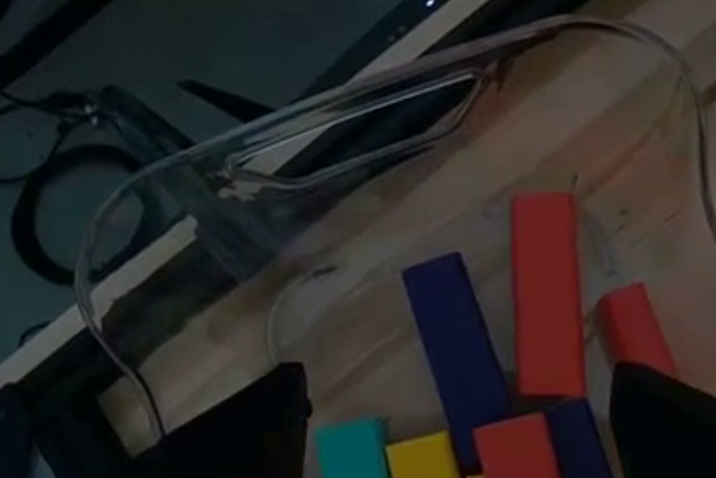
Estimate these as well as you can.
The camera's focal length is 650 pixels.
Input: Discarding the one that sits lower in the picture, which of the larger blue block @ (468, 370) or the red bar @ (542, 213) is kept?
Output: the red bar
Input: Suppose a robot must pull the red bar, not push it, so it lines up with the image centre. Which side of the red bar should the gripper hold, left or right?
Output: left
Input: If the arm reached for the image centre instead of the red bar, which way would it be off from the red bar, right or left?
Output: left
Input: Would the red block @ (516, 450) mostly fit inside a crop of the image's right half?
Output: yes
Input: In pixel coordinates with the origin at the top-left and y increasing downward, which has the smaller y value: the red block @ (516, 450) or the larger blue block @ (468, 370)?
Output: the larger blue block
